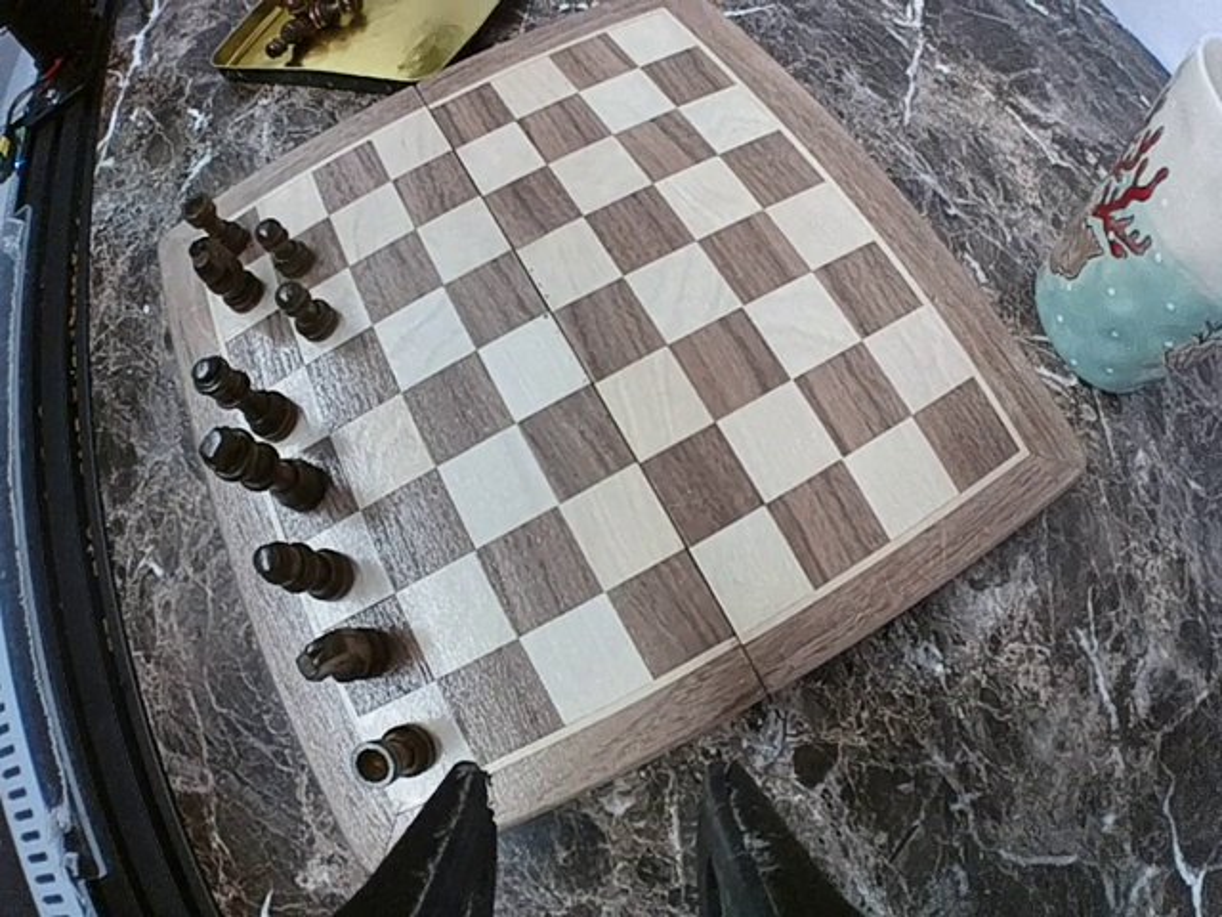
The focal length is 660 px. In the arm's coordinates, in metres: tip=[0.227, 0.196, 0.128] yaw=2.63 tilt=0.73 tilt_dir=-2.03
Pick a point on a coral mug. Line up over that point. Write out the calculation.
Coral mug: pixel (1131, 277)
Where the gripper would land: (611, 725)
Offset right in the picture: about 0.187 m
Offset up in the picture: about 0.133 m
Picture right, in the arm's axes = (cos(yaw), sin(yaw)) = (cos(2.63), sin(2.63)) = (-0.872, 0.490)
Picture up, in the arm's axes = (-sin(yaw), cos(yaw)) = (-0.490, -0.872)
Move = offset right * picture right + offset up * picture up = 0.187 * (-0.872, 0.490) + 0.133 * (-0.490, -0.872) = (-0.228, -0.024) m
Target = tip + move = (0.227, 0.196) + (-0.228, -0.024) = (-0.001, 0.172) m
Length of the move = sqrt((-0.228)^2 + (-0.024)^2) = 0.229 m
Already lined up (within 0.02 m)? 0.229 >= 0.02, so no
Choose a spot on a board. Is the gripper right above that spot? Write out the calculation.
Board: pixel (663, 405)
Where the gripper would land: (611, 725)
Offset right in the picture: about 0.017 m
Offset up in the picture: about 0.098 m
Picture right, in the arm's axes = (cos(yaw), sin(yaw)) = (cos(2.63), sin(2.63)) = (-0.872, 0.490)
Picture up, in the arm's axes = (-sin(yaw), cos(yaw)) = (-0.490, -0.872)
Move = offset right * picture right + offset up * picture up = 0.017 * (-0.872, 0.490) + 0.098 * (-0.490, -0.872) = (-0.063, -0.077) m
Target = tip + move = (0.227, 0.196) + (-0.063, -0.077) = (0.164, 0.119) m
Length of the move = sqrt((-0.063)^2 + (-0.077)^2) = 0.099 m
Lined up (within 0.02 m)? 0.099 >= 0.02, so no
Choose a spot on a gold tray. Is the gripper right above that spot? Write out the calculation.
Gold tray: pixel (401, 39)
Where the gripper would land: (611, 725)
Offset right in the picture: about -0.112 m
Offset up in the picture: about 0.334 m
Picture right, in the arm's axes = (cos(yaw), sin(yaw)) = (cos(2.63), sin(2.63)) = (-0.872, 0.490)
Picture up, in the arm's axes = (-sin(yaw), cos(yaw)) = (-0.490, -0.872)
Move = offset right * picture right + offset up * picture up = -0.112 * (-0.872, 0.490) + 0.334 * (-0.490, -0.872) = (-0.066, -0.346) m
Target = tip + move = (0.227, 0.196) + (-0.066, -0.346) = (0.161, -0.150) m
Length of the move = sqrt((-0.066)^2 + (-0.346)^2) = 0.352 m
Lined up (within 0.02 m)? 0.352 >= 0.02, so no
